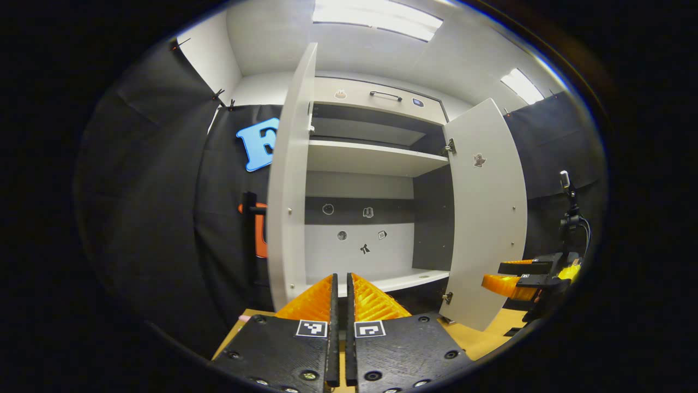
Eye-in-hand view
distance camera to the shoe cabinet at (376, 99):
41.4 centimetres
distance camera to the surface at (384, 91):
42.9 centimetres
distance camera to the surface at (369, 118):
46.7 centimetres
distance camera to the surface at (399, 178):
70.6 centimetres
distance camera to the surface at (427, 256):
57.1 centimetres
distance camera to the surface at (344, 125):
51.4 centimetres
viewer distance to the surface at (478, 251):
33.1 centimetres
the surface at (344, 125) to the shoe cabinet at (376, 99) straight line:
14.4 centimetres
